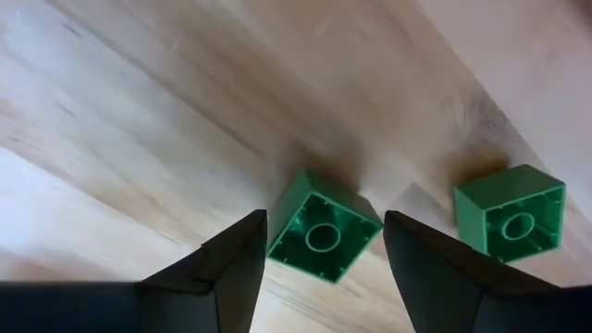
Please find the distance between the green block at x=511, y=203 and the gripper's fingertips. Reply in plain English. The green block at x=511, y=203 is located 7.3 centimetres from the end effector's fingertips.
